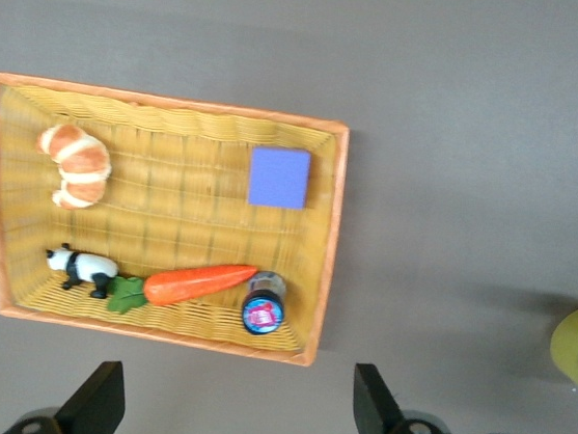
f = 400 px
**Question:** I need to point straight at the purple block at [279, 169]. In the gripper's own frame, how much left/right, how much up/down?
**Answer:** 1.0 inches to the right, 4.3 inches up

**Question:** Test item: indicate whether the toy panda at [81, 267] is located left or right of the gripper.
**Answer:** Left

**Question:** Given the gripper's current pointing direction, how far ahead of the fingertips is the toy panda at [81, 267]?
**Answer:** 13.3 inches

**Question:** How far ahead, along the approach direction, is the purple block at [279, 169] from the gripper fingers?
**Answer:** 10.8 inches

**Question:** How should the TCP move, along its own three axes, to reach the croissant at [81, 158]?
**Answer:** 7.7 inches to the left, 4.9 inches up, 11.8 inches forward

